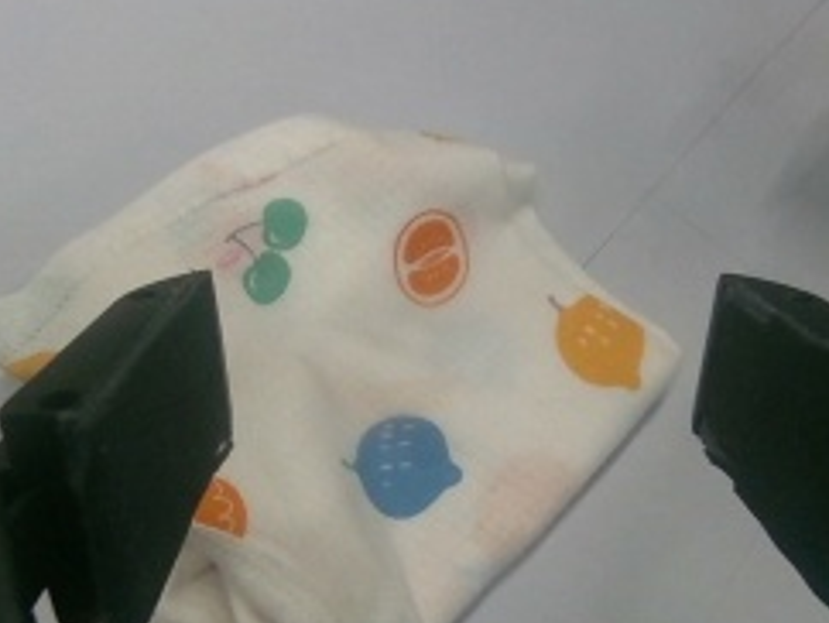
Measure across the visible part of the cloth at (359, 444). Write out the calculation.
Physical span: about 13.5 cm
Edge pixels: (174, 177), (470, 604)
Apparent span = sqrt((470 - 174)^2 + (604 - 177)^2) = 520 px
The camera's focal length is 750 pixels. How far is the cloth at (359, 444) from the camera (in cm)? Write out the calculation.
Depth = focal length * physical span / apparent span = 750 * 13.5 / 520 = 19.5 cm
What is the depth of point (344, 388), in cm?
19.8
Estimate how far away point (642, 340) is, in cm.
21.9
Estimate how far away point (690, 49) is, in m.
0.313
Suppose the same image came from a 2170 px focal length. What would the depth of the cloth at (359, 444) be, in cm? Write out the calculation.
Depth = focal length * physical span / apparent span = 2170 * 13.5 / 520 = 56.3 cm
